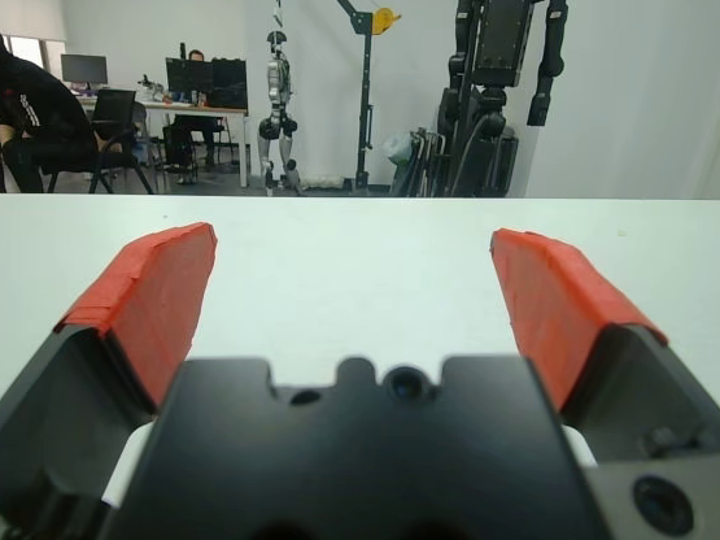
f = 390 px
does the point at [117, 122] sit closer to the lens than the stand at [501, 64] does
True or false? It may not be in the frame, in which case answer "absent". False.
